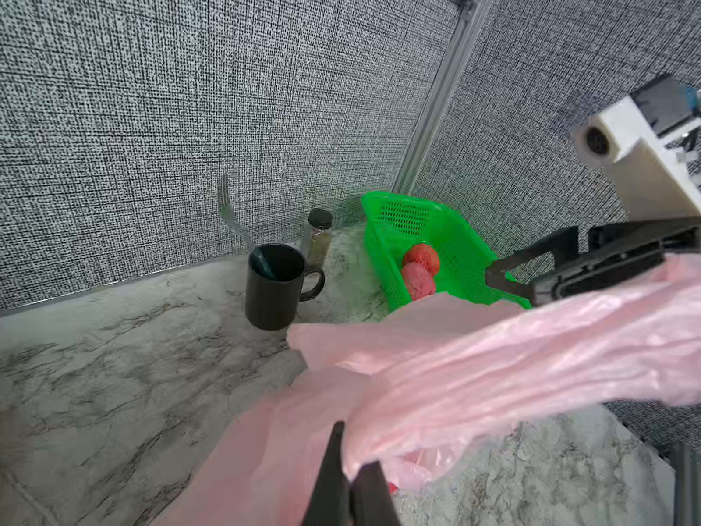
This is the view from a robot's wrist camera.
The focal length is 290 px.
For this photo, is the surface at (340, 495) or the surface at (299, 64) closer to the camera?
The surface at (340, 495) is nearer.
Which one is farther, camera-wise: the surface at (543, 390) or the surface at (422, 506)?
The surface at (422, 506), I'd say.
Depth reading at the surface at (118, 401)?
12.3 in, roughly.
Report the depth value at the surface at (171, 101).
It's roughly 15.0 in from the lens.
